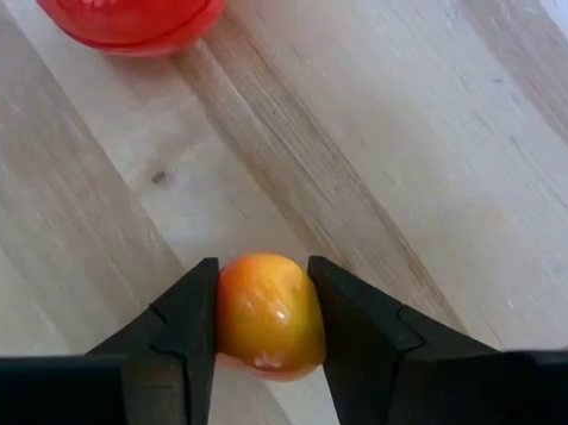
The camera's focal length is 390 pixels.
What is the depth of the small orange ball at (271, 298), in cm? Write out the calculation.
Physical span ≈ 2.8 cm
Opposite edges: (271, 252), (271, 376)
Span in the image = 376 − 252 = 124 px
Depth = focal length × physical span / span in the image = 390 × 2.8 / 124 = 8.8 cm
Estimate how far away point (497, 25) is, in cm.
11.2
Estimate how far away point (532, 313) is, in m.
0.112
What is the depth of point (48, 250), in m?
0.119
